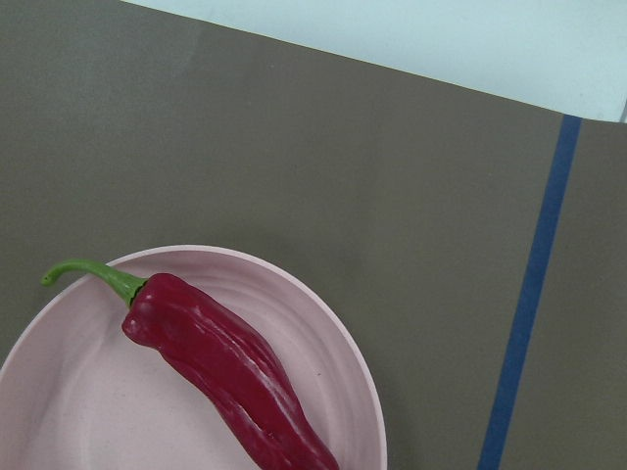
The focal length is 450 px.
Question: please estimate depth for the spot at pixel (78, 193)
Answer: 27.4 centimetres

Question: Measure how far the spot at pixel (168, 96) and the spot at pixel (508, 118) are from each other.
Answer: 20.5 centimetres

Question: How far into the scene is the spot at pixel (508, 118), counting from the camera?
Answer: 26.2 centimetres

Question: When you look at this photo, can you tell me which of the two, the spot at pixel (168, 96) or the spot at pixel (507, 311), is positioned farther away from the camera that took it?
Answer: the spot at pixel (168, 96)

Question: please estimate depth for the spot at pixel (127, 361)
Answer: 24.7 centimetres

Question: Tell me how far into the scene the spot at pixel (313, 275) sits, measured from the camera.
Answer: 25.3 centimetres

